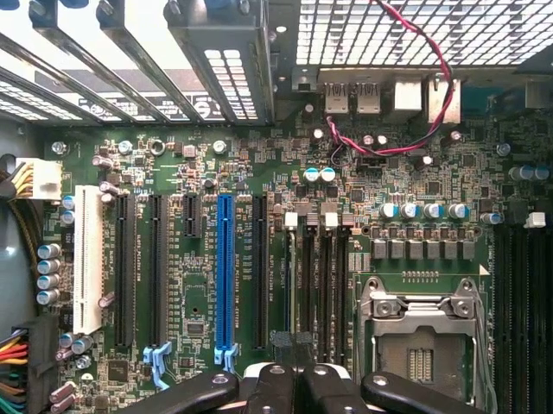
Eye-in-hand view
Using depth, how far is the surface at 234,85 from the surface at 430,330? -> Approx. 6.9 inches
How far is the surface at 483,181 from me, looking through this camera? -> Approx. 8.1 inches
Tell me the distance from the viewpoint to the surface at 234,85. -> Approx. 5.7 inches
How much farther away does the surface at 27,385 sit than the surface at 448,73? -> Approx. 3.2 inches
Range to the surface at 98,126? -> Approx. 8.3 inches
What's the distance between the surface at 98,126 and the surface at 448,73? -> Approx. 7.7 inches
